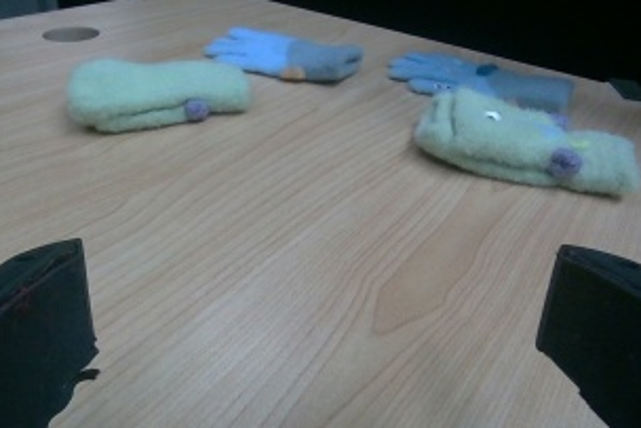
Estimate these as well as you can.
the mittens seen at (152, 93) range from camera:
27 cm
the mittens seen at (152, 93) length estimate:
11 cm
